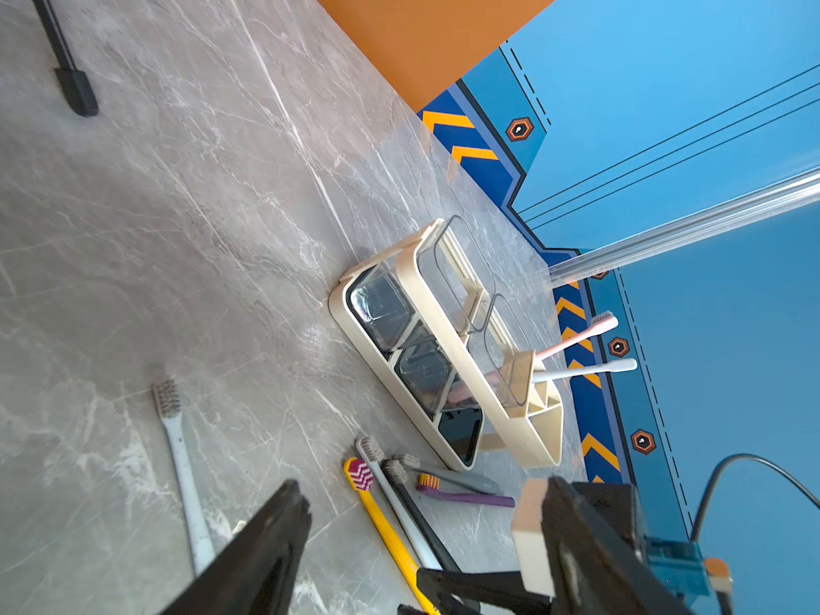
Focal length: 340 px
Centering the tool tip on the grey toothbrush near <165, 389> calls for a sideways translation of 0.15 meters left.
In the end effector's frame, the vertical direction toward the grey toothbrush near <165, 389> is down.
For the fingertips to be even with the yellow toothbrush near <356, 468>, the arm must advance 0.12 meters.
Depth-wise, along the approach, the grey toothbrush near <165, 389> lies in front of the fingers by 0.09 meters.
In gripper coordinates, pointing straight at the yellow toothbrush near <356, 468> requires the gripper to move down.
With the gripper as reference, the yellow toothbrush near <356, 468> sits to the left.
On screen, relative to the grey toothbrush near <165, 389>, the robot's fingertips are lower.
